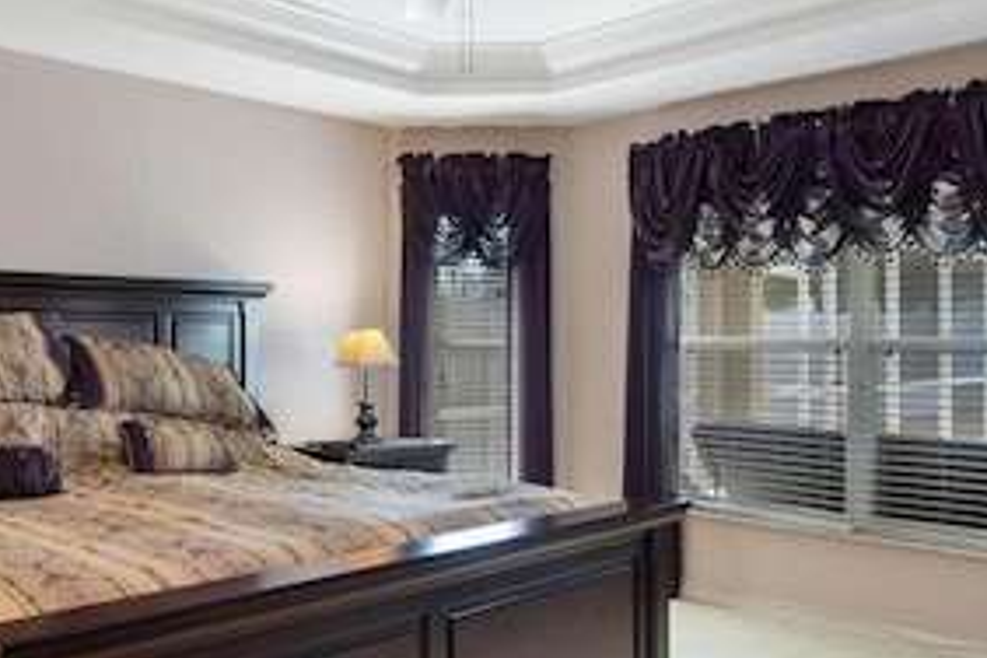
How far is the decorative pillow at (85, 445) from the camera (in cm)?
372.3
